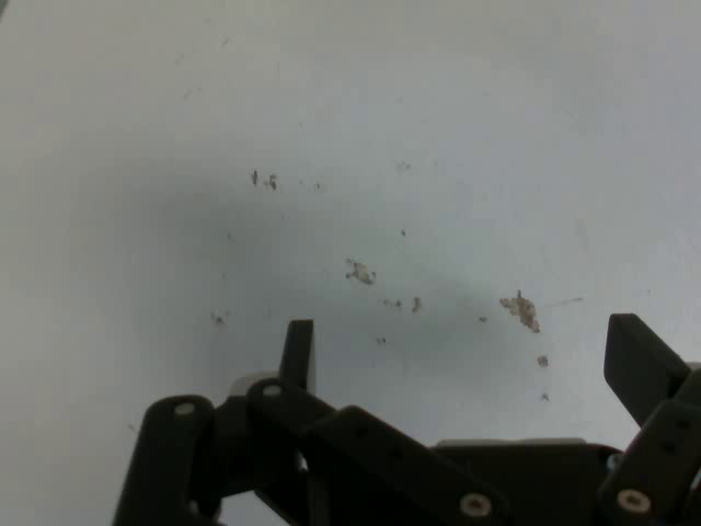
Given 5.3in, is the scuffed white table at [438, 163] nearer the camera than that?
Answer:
no
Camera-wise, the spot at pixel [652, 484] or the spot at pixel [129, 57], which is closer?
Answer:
the spot at pixel [652, 484]
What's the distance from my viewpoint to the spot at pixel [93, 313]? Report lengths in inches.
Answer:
12in
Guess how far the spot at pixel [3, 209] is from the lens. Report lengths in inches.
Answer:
13in
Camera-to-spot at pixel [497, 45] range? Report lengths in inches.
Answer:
12in
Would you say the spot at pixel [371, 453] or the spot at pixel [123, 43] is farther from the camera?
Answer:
the spot at pixel [123, 43]
